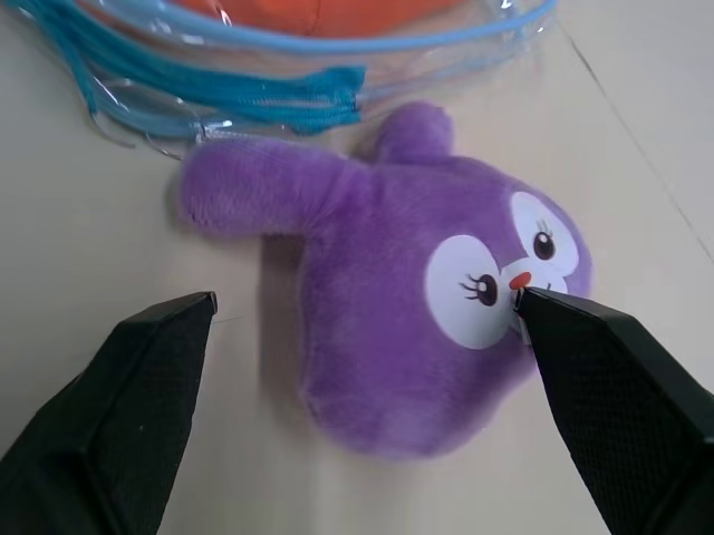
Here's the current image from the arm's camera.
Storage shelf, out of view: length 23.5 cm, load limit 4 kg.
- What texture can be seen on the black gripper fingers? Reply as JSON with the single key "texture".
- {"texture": "fine mesh-like grid"}
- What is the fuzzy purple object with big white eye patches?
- It is a plush soft toy.
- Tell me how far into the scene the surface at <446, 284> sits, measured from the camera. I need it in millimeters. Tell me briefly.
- Around 108 millimetres.
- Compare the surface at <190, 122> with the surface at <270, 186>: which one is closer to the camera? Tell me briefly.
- The surface at <270, 186>, by the look of it.
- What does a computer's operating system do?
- It manages the computer's hardware and lets other programs run on it.
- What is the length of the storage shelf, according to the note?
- The storage shelf is 23.5 cm long.
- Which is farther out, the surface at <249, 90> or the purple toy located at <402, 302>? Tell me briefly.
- The surface at <249, 90>, I'd say.
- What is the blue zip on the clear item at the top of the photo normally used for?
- It is used to open and close the item so that things can be kept inside.
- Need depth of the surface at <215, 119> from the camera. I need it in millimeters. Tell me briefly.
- Maybe 144 millimetres.
